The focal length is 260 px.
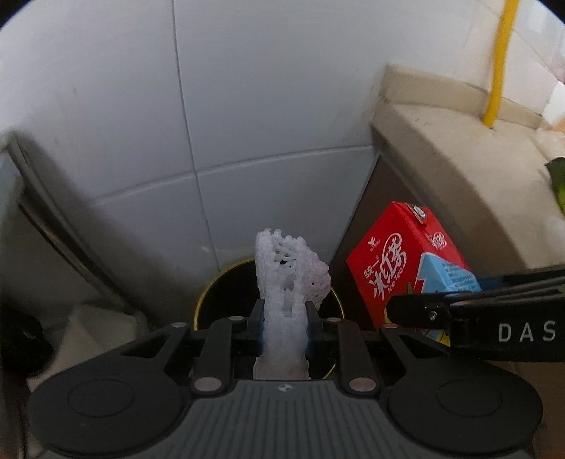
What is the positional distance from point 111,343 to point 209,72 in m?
0.354

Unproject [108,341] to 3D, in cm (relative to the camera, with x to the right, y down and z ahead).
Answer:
(-24.9, 13.6, 29.9)

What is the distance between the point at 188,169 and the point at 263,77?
0.369 feet

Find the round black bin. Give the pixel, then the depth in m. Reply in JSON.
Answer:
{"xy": [219, 300], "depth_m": 0.404}

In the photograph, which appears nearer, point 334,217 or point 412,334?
point 412,334

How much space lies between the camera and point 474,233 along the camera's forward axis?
0.548 ft

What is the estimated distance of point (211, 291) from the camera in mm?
375

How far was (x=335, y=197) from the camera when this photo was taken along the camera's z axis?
351mm

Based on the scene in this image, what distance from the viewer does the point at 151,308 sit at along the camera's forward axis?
0.420 metres

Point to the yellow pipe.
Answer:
(500, 64)

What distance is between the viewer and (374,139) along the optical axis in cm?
28.2

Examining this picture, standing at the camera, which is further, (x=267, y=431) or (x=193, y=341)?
(x=193, y=341)

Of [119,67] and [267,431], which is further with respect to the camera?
[119,67]

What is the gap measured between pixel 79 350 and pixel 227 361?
344 millimetres

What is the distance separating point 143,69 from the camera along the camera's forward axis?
0.143 m

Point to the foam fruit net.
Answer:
(286, 279)

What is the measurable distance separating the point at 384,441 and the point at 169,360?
0.062 meters

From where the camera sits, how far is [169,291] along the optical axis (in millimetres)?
398

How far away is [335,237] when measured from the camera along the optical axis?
0.440 metres

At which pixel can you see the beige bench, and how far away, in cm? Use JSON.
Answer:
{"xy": [459, 170], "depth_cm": 17.0}

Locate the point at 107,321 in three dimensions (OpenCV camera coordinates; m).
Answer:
(-0.262, 0.112, 0.319)
